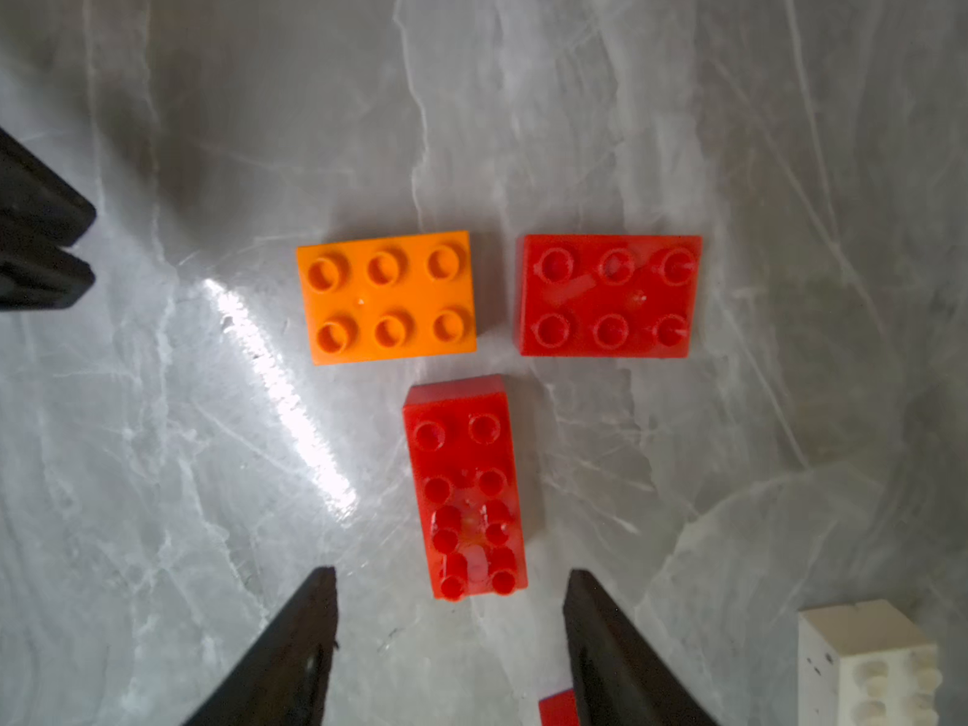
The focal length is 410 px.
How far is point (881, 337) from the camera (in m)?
0.136
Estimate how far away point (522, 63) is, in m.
0.120
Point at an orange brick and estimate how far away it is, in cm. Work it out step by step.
Pixel: (387, 290)
Endpoints: (305, 305), (472, 291)
Size in the image = √((472 - 305)² + (305 - 291)²) = 168 px
Real size ≈ 4.7 cm
Distance = focal length · real size / size in the image = 410 · 4.7 / 168 = 11.5 cm
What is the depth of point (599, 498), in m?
0.150
